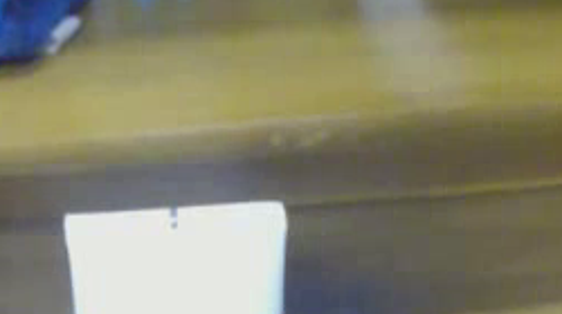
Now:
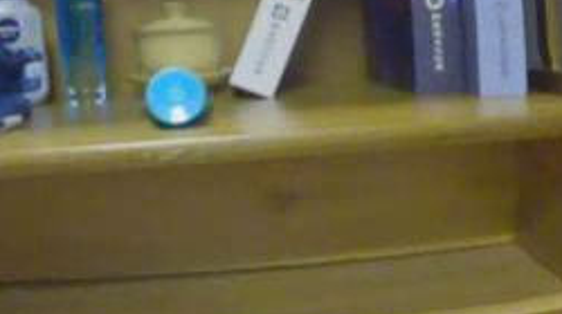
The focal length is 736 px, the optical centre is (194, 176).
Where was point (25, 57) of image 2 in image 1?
out of view
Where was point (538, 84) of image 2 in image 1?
out of view
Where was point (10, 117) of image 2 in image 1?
[60, 27]
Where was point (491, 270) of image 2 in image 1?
out of view
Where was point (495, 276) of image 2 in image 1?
out of view
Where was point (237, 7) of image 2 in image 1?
out of view
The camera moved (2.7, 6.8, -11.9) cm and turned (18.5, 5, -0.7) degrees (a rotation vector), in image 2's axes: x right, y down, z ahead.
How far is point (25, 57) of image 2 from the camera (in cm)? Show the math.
Match in image 1: out of view, so can't triangulate
Depth by eye ≈ 52.6 cm
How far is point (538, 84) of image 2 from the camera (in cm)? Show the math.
Match in image 1: out of view, so can't triangulate
Depth by eye ≈ 44.8 cm
